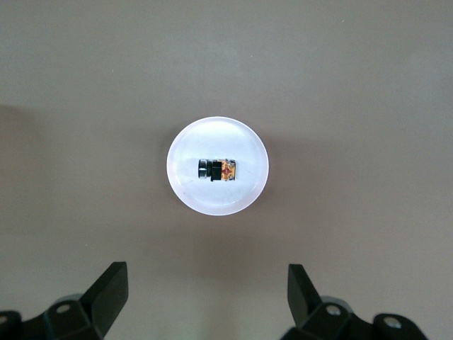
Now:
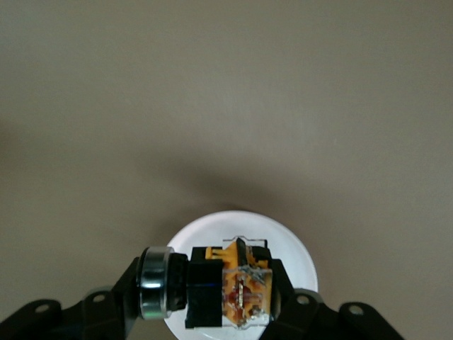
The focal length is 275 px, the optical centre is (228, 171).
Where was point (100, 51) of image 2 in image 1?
[85, 45]
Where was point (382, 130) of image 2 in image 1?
[277, 42]
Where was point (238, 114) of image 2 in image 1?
[185, 60]
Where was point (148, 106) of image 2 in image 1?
[128, 72]
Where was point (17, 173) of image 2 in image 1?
[61, 142]
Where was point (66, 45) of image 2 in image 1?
[62, 48]
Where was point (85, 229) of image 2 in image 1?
[115, 163]
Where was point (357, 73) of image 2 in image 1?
[250, 9]
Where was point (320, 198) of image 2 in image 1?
[252, 98]
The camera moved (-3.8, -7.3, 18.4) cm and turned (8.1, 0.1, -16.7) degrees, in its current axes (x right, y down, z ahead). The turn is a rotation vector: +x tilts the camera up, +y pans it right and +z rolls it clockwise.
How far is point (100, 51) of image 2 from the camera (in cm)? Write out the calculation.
In image 1: (85, 45)
Lens distortion: small
With the camera's turn undone = (85, 45) rotated by (-8.1, -0.1, 16.7) degrees = (127, 56)
Parallax in x = 127 - 100 = 27 px
Pixels from centre = 127 - 228 = -101 px
Depth = (focal length * move right - pixels from centre * move ahead) / parallax = (275 * (-3.8) - (-101) * 18.4) / 27 = (-1045 - (-1858.4)) / 27 = 813.4 / 27 = 30.1 cm
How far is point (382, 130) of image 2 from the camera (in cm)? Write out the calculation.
In image 1: (277, 42)
Lens distortion: small
With the camera's turn undone = (277, 42) rotated by (-8.1, -0.1, 16.7) degrees = (302, 104)
Parallax in x = 302 - 382 = -80 px
Pixels from centre = 302 - 228 = 74 px
Depth = (focal length * move right - pixels from centre * move ahead) / parallax = (275 * (-3.8) - 74 * 18.4) / (-80) = (-1045 - 1361.6) / (-80) = -2406.6 / (-80) = 30.1 cm
